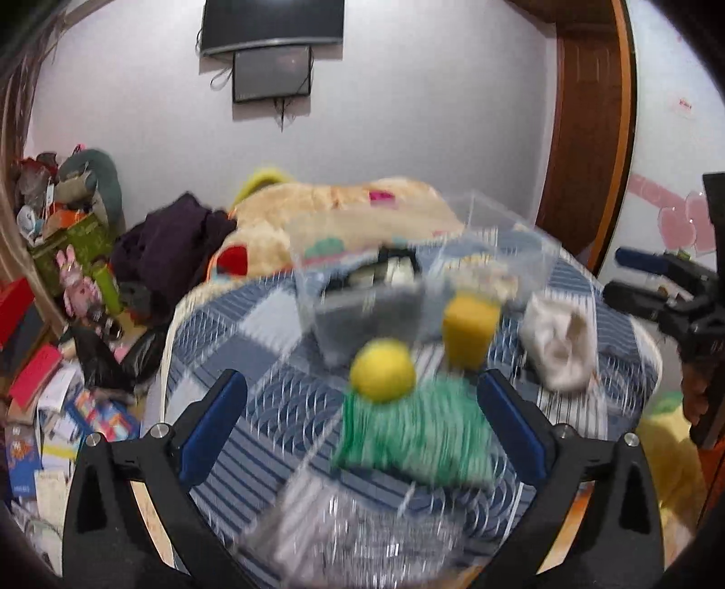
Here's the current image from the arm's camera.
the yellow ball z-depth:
179 millimeters
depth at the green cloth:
157 millimeters
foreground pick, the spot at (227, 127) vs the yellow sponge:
the yellow sponge
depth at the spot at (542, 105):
1529 millimeters
